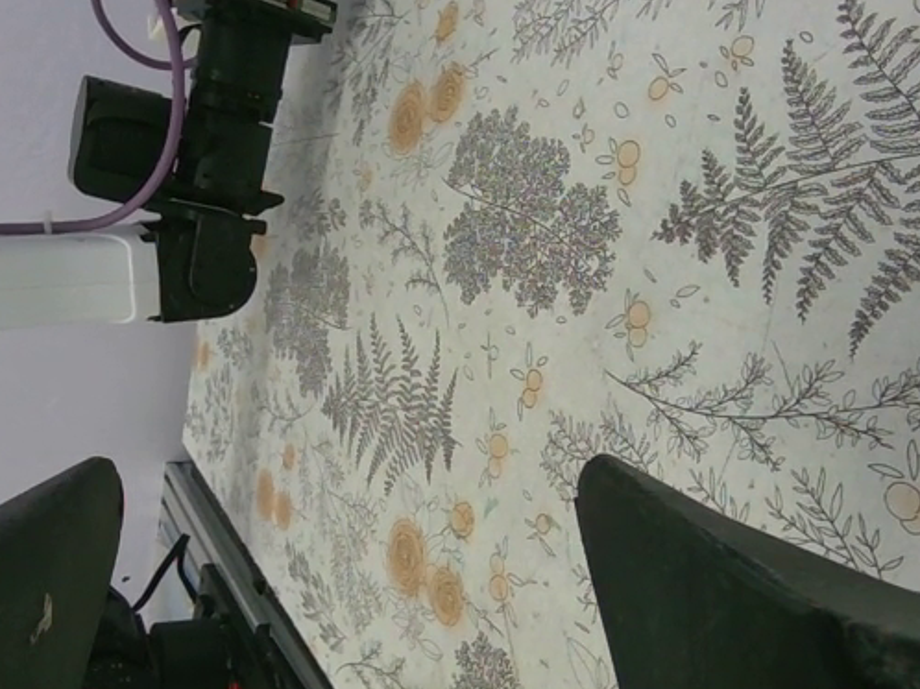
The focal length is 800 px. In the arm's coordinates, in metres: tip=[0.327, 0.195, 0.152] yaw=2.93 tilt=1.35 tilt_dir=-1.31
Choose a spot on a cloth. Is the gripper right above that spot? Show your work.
Cloth: pixel (701, 159)
Where the gripper would land: (848, 480)
Offset right in the picture ≈ -0.036 m
Offset up in the picture ≈ 0.106 m
Picture right, in the arm's axes = (cos(yaw), sin(yaw)) = (cos(2.93), sin(2.93)) = (-0.978, 0.210)
Picture up, in the arm's axes = (-sin(yaw), cos(yaw)) = (-0.210, -0.978)
Move = offset right · picture right + offset up · picture up = -0.036 · (-0.978, 0.210) + 0.106 · (-0.210, -0.978) = (0.013, -0.111) m
New position = tip + move = (0.327, 0.195) + (0.013, -0.111) = (0.340, 0.084) m
Distance to move = √(0.013² + (-0.111)²) = 0.112 m
Lined up (within 0.02 m)? 0.112 ≥ 0.02, so no
